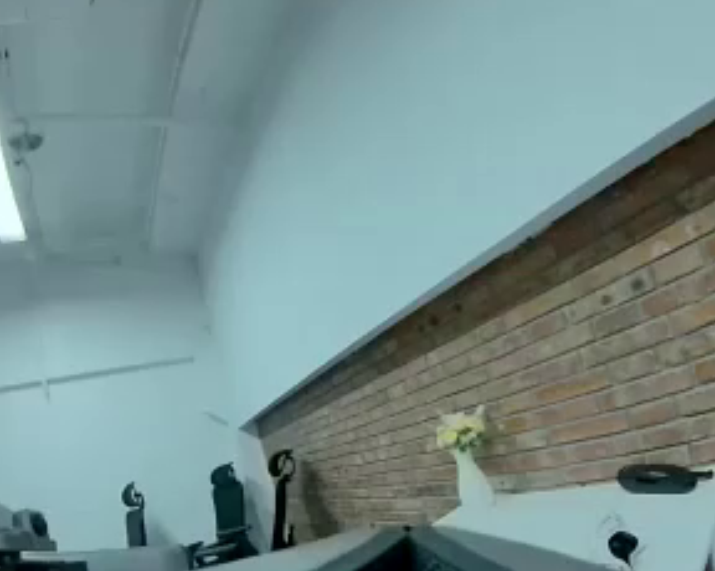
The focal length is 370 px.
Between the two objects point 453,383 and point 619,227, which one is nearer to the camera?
point 619,227

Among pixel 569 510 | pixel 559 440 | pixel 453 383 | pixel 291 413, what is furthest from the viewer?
pixel 291 413

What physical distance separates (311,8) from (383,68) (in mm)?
721

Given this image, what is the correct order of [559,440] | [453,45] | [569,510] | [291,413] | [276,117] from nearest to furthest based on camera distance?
1. [569,510]
2. [559,440]
3. [453,45]
4. [276,117]
5. [291,413]

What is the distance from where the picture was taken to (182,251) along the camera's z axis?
3.34m

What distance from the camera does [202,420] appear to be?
287.4 centimetres

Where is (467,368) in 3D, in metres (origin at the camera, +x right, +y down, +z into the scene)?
(0.348, 0.263, 1.128)

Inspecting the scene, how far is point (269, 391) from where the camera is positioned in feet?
7.23

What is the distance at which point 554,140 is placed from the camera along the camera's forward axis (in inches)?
28.58

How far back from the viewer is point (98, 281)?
114.99 inches

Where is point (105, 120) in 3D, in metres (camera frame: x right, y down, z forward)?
(-1.459, -0.966, 1.956)

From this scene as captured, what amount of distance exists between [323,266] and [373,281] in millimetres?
338

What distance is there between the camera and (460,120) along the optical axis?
939 mm

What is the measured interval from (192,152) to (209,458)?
2252 mm

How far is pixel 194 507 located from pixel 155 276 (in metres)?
1.94

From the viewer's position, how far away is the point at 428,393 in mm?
1283

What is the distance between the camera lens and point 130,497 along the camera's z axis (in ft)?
7.13

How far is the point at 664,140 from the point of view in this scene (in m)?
0.57

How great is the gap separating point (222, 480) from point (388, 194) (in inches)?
100.83

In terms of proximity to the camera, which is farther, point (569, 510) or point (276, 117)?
point (276, 117)

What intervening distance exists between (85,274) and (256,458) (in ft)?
6.86

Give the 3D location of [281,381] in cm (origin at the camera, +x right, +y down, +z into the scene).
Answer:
(-42.5, 51.9, 202.4)

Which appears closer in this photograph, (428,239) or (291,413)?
(428,239)
